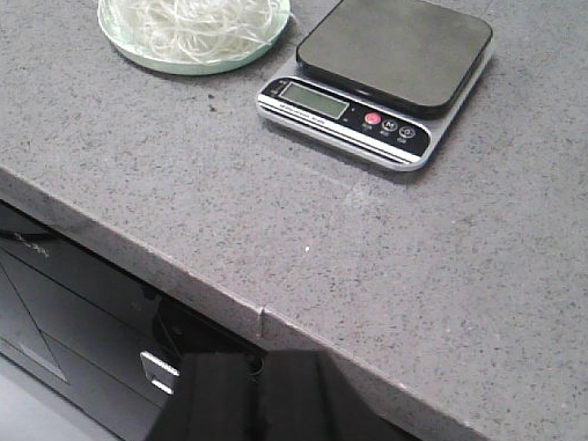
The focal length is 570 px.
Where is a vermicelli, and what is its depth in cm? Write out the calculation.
Location: (191, 8)
Opposite edges: (110, 20), (283, 20)
Size in the image = 283 - 110 = 173 px
Real size ≈ 15.9 cm
Depth = focal length * real size / size in the image = 570 * 15.9 / 173 = 52.4 cm
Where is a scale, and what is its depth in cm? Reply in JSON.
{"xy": [380, 75], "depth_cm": 46.4}
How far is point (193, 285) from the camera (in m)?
0.40
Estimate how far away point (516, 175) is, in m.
0.45
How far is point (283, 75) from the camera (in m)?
0.49
